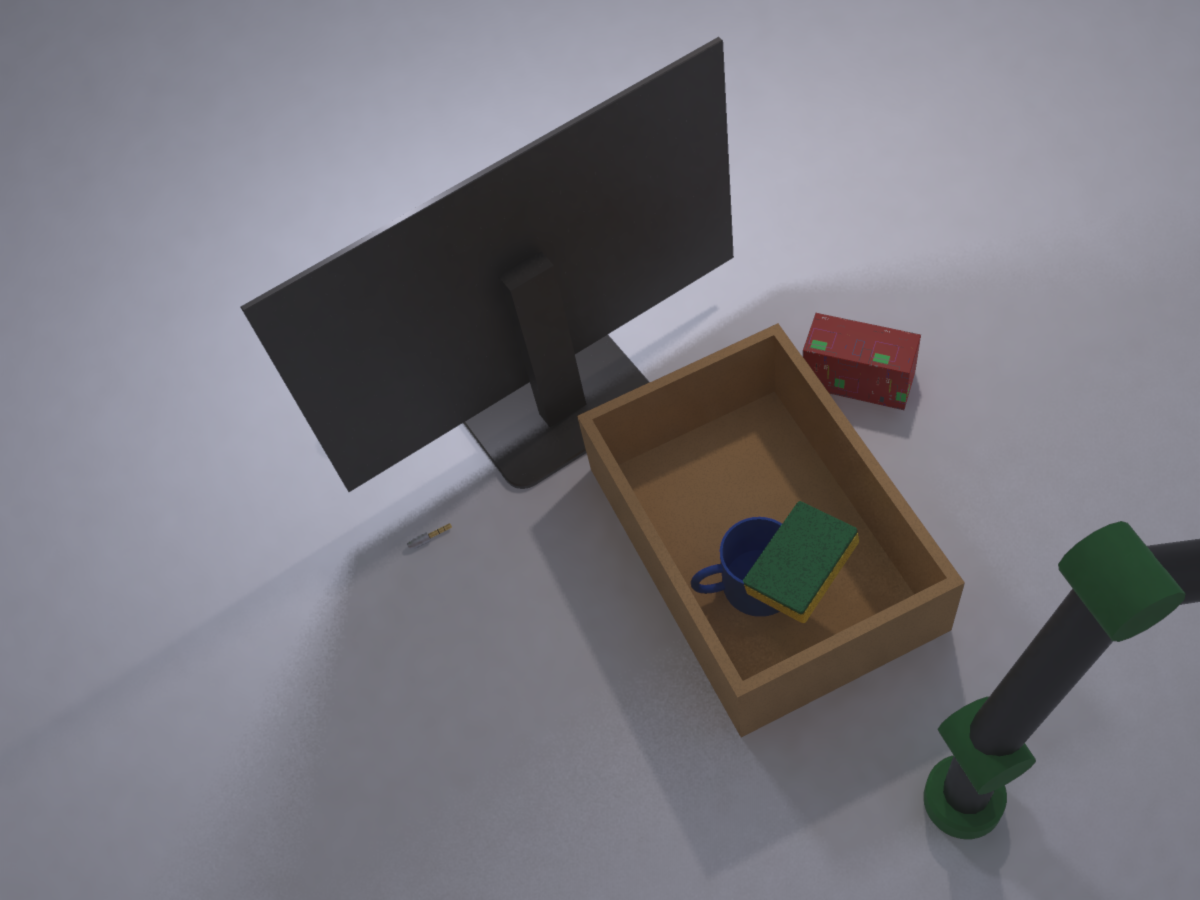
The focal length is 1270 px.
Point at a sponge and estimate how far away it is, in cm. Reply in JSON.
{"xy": [801, 561], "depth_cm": 132.1}
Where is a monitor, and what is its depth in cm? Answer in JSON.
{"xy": [512, 286], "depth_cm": 134.8}
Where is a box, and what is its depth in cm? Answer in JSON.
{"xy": [862, 360], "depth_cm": 148.7}
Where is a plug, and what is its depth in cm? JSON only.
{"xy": [426, 537], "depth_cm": 151.1}
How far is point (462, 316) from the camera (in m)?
1.372
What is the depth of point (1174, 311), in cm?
156.3
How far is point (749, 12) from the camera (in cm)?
193.9
